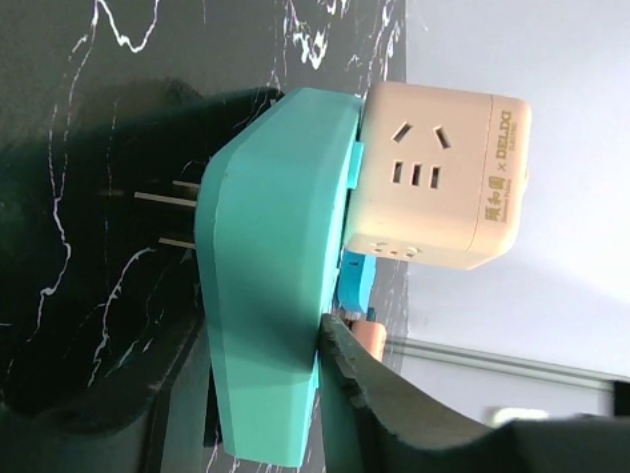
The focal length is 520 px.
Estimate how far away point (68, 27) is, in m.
0.102
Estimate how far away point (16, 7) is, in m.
0.090
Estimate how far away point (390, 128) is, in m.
0.177
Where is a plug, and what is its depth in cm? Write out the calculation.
Pixel: (437, 196)
Endpoints: (363, 166), (524, 188)
Size in pixels = √((524 - 363)² + (188 - 166)²) = 162 px
Real size ≈ 5.4 cm
Depth = focal length · real size / size in pixels = 520 · 5.4 / 162 = 17.3 cm
